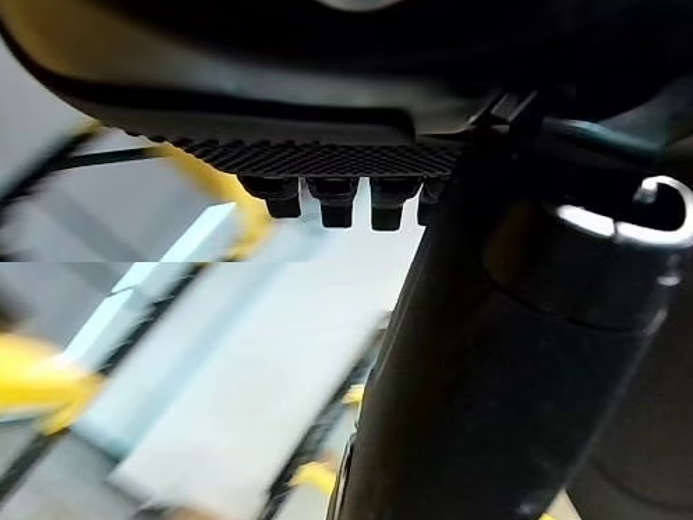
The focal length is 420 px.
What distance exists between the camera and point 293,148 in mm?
72

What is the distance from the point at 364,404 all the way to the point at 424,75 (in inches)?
2.44

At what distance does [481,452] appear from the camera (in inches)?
2.63

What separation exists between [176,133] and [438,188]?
0.064m

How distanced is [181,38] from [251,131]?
0.016m

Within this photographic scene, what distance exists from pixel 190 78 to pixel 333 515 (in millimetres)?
98

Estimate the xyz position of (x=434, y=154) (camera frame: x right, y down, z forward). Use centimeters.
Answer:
(1.5, -1.8, 6.9)

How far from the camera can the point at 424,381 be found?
2.59 inches

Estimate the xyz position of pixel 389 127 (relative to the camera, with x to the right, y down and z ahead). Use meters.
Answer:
(0.006, -0.019, 0.060)

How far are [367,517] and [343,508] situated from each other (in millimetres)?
10

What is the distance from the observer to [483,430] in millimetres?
65

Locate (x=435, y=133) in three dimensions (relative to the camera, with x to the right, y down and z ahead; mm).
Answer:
(13, -18, 60)

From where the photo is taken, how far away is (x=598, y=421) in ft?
0.203

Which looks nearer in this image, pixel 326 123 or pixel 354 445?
pixel 326 123

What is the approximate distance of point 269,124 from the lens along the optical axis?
0.205 ft

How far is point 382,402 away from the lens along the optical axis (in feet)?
0.248

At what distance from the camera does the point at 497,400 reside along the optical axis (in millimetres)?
62

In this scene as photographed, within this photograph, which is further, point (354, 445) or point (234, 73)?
point (354, 445)

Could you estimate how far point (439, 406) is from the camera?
65 mm
